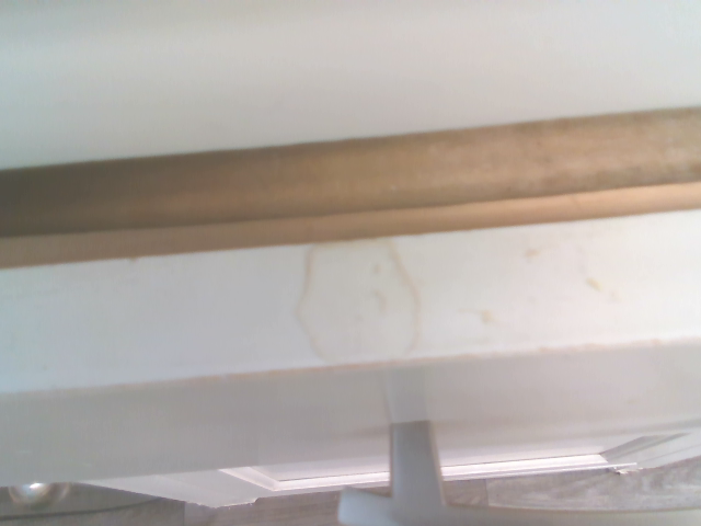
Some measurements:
In this image, the depth of the spot at <478, 481> is roughly 91.2 cm.
The camera sees the spot at <136, 506> at a depth of 89.9 cm.
The spot at <233, 507> has a depth from the camera of 89.7 cm.
Measured in 3D, the distance from the spot at <625, 490> to the spot at <655, 469> is 5.1 cm.
The Euclidean distance from the spot at <136, 506> to the spot at <125, 501> measures 3.8 cm.
